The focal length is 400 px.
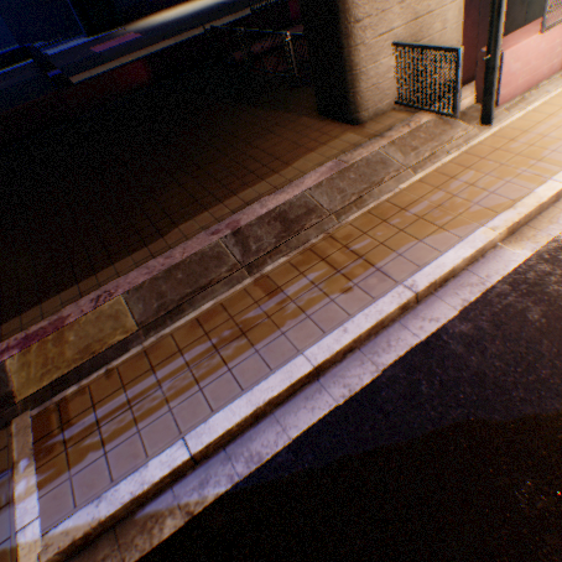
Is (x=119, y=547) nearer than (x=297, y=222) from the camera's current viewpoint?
Yes

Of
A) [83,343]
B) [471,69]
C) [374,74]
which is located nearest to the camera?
[83,343]

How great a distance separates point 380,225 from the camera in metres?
5.68

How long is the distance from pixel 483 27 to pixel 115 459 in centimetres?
2554

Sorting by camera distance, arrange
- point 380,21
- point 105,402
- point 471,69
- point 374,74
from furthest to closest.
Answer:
point 471,69 → point 374,74 → point 380,21 → point 105,402

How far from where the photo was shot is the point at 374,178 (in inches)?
251

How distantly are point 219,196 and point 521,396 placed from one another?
5263 mm

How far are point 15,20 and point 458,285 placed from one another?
50.2 meters

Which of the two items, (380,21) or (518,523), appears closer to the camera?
(518,523)

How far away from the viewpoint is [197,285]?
18.2ft

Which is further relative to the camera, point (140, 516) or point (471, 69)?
point (471, 69)

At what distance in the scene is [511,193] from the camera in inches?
217

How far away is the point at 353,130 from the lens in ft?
24.9

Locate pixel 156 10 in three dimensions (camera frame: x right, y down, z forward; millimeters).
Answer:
(-10143, -22060, 30229)

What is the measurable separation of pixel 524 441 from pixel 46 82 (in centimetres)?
2418

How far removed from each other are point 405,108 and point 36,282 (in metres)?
7.66

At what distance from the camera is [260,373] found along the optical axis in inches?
174

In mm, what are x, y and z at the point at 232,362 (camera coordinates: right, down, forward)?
(-565, 905, 4604)

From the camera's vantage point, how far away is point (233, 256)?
227 inches

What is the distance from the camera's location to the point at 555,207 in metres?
5.42

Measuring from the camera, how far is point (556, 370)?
12.9 feet

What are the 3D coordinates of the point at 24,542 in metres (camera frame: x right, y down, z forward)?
(-2.33, 2.35, 3.74)

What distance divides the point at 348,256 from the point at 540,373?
245 centimetres
